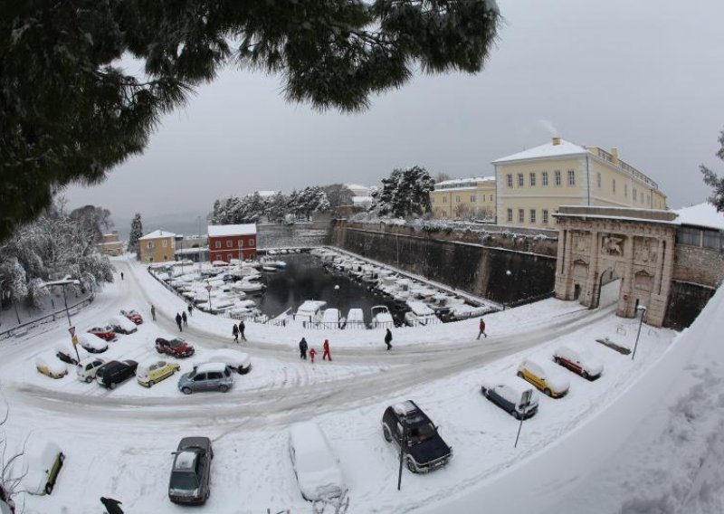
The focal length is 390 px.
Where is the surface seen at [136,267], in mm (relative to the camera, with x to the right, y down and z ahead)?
(-25836, 1191, 44938)

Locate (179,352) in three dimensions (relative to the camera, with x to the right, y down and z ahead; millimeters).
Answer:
(-7451, 3901, 16047)

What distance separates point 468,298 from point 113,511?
2435 cm

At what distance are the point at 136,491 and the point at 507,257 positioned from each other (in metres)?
24.0

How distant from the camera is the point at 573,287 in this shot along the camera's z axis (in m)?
21.2

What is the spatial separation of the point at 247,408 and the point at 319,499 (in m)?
4.83

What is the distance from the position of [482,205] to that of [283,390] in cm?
5170

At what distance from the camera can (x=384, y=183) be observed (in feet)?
155

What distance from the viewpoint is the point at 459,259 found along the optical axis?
31312 mm

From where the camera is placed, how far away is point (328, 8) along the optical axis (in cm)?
280

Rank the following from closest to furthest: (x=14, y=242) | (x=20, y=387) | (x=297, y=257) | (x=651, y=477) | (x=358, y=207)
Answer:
(x=651, y=477) → (x=20, y=387) → (x=14, y=242) → (x=297, y=257) → (x=358, y=207)

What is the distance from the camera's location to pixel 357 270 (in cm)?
4069

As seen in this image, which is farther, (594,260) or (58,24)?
(594,260)

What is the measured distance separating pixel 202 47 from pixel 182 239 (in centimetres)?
6557

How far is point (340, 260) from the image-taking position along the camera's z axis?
4831 centimetres

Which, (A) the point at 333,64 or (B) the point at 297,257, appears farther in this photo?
(B) the point at 297,257

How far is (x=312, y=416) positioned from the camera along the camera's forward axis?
37.4 ft

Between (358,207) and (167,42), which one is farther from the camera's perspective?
(358,207)

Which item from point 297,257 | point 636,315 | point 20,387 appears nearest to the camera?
point 20,387

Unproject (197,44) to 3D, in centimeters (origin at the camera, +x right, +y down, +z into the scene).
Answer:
(-125, -162, 300)

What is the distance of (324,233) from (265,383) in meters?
52.6

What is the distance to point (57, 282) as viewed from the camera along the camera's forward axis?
2284 cm

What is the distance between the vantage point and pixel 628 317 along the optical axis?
1806 centimetres
